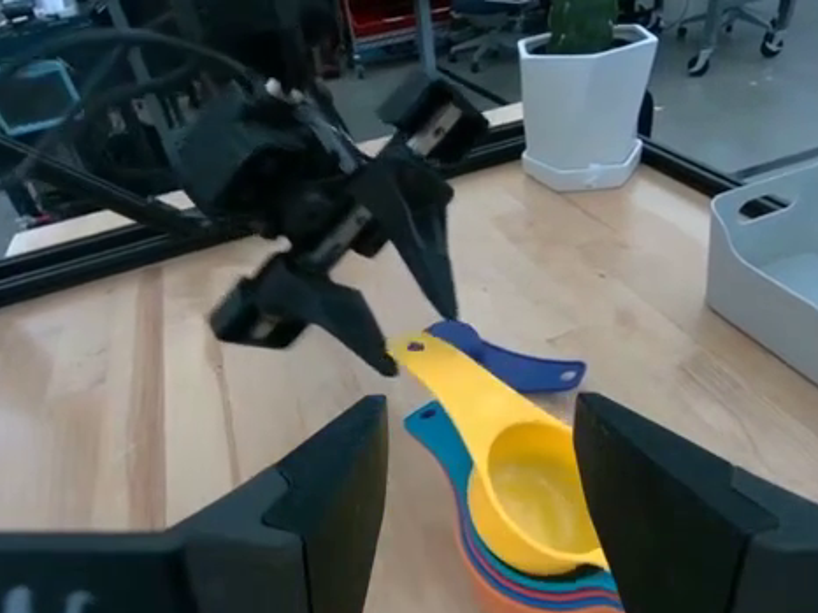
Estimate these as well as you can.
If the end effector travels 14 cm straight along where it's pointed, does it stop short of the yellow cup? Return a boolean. false
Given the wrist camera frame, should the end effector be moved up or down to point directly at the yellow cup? Go down.
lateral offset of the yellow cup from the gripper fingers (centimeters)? Something like 3.5 cm right.
